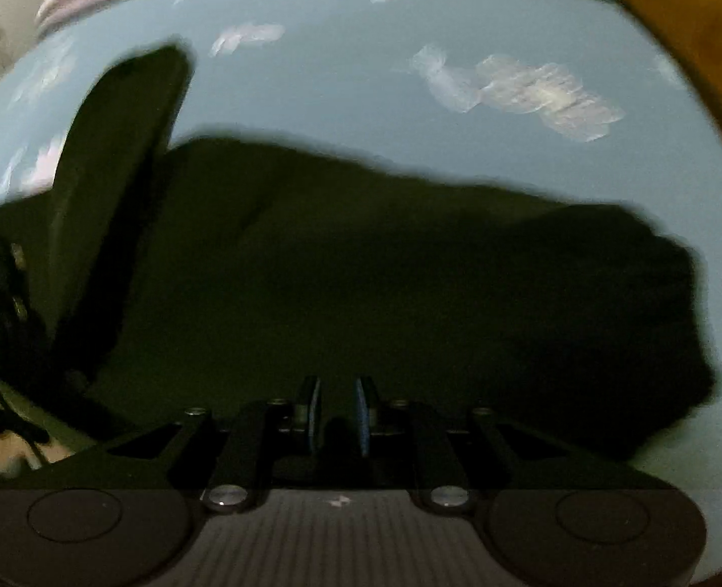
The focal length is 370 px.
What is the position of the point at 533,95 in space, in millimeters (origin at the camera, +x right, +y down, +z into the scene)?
(165, -186, 291)

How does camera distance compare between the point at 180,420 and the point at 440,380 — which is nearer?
the point at 180,420

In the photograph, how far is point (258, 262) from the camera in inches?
7.54

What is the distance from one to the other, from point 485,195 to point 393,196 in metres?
0.050

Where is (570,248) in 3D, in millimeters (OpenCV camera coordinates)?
(111, -24, 174)

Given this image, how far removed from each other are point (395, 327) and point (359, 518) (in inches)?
4.92

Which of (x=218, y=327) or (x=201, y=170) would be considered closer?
(x=218, y=327)

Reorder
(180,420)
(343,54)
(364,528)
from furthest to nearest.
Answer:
(343,54) → (180,420) → (364,528)

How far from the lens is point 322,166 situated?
0.696 ft

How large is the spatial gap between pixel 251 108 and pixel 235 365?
8.92 inches

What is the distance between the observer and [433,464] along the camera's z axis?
2.67 inches

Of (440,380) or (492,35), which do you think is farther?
(492,35)

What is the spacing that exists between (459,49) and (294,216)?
11.38 inches

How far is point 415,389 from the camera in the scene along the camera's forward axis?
6.25 inches

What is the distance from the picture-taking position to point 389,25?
0.352 meters

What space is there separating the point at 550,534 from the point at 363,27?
45.7cm

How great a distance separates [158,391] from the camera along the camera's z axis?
16.9 cm

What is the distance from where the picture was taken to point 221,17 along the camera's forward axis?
393mm

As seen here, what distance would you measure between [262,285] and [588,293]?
0.546ft

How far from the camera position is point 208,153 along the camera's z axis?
0.217m

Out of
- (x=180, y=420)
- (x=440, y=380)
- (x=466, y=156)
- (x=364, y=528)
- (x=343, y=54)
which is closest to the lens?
(x=364, y=528)

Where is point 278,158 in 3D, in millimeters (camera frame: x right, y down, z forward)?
(-50, -82, 215)

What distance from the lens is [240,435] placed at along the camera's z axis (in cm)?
7.7
